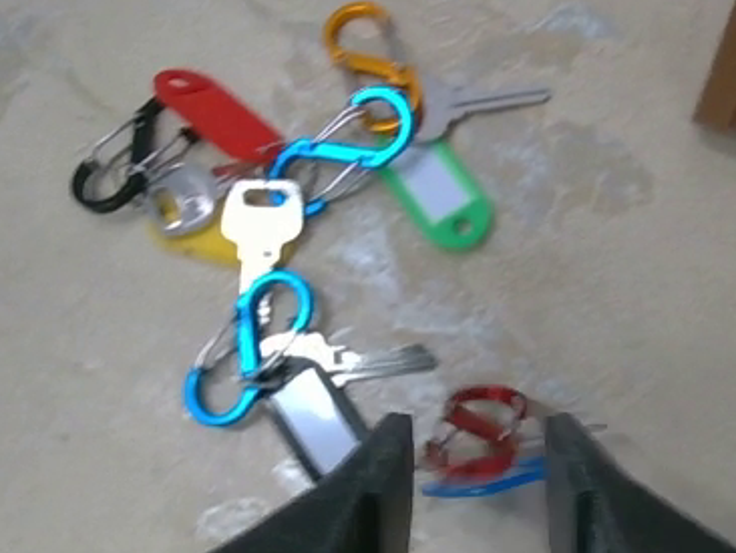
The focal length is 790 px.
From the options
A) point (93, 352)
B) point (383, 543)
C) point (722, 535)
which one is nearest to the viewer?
point (383, 543)

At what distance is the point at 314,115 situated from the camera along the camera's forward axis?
0.875ft

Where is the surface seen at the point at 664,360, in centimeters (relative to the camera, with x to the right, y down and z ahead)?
(8.6, 2.4, 22.0)

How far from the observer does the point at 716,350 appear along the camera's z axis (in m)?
0.217

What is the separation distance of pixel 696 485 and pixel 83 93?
0.772 feet

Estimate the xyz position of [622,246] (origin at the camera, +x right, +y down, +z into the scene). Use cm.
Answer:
(7.7, -0.9, 23.2)

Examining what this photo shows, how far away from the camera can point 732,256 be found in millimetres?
224

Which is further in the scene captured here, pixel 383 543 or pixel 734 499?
pixel 734 499

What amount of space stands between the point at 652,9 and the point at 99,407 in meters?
0.215

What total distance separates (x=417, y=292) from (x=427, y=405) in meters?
0.035

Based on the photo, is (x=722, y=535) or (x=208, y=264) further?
(x=208, y=264)

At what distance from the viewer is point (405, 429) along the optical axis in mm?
131

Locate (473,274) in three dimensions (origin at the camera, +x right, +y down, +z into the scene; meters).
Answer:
(0.032, 0.000, 0.240)

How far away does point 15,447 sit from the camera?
256 millimetres

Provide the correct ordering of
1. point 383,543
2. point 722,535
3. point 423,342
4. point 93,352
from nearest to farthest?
point 383,543 < point 722,535 < point 423,342 < point 93,352

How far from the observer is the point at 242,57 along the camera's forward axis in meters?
0.279

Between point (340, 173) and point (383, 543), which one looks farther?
point (340, 173)

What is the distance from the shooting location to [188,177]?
267 mm

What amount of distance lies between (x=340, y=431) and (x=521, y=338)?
0.060 metres

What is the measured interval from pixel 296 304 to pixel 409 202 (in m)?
0.047

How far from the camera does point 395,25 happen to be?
27.0cm

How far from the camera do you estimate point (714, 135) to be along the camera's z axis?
0.773 feet
